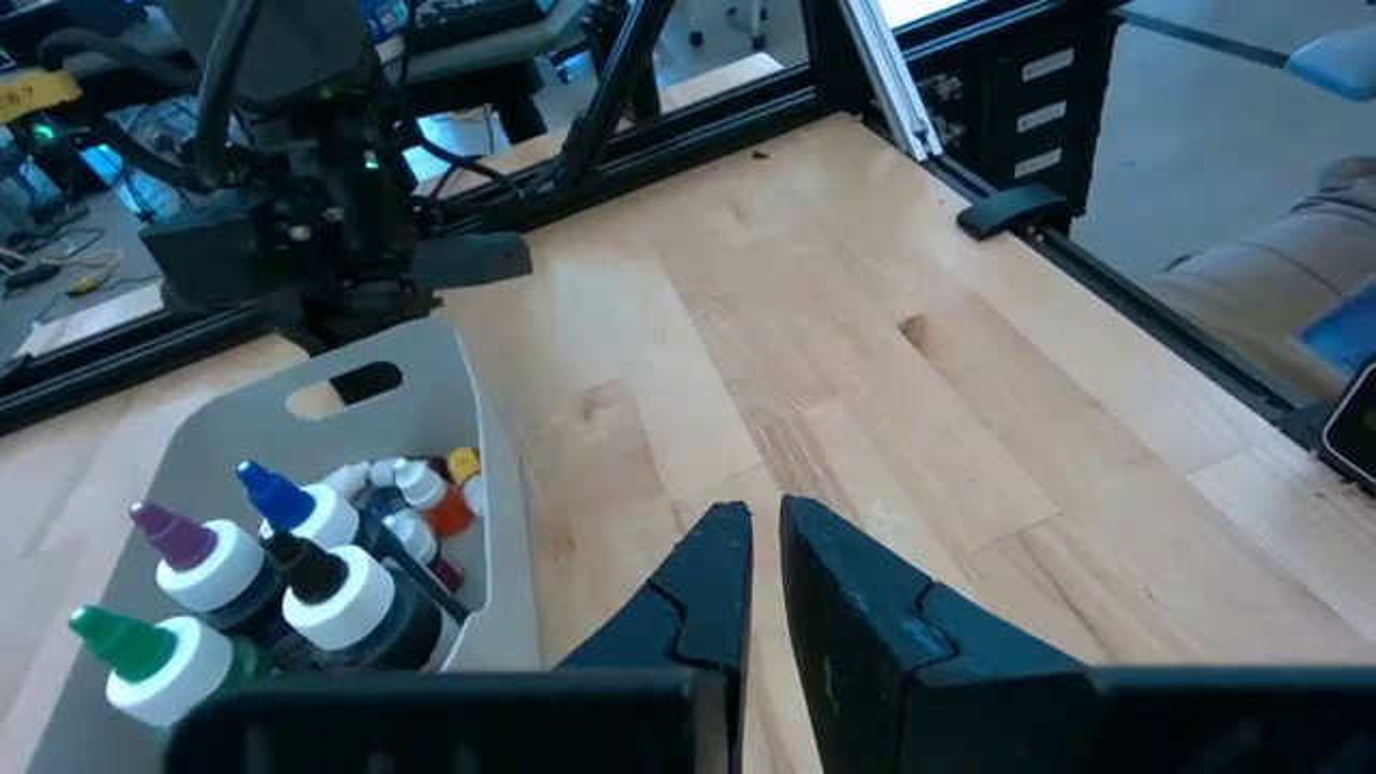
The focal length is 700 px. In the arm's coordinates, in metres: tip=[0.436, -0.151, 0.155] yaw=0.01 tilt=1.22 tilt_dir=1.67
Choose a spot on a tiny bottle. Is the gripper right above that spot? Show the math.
Tiny bottle: at (355, 605)
Going straight down, the gripper lands: below the image
Offset right in the image: about -0.126 m
Offset up in the image: about 0.041 m
Image right, in the arm's axes = (cos(yaw), sin(yaw)) = (cos(0.01), sin(0.01)) = (1.000, 0.010)
Image up, in the arm's axes = (-sin(yaw), cos(yaw)) = (-0.010, 1.000)
Move = offset right * image right + offset up * image up = -0.126 * (1.000, 0.010) + 0.041 * (-0.010, 1.000) = (-0.126, 0.040) m
Target = tip + move = (0.436, -0.151) + (-0.126, 0.040) = (0.310, -0.111) m
Distance to move = sqrt((-0.126)^2 + 0.040^2) = 0.132 m
Lined up (within 0.02 m)? 0.132 >= 0.02, so no
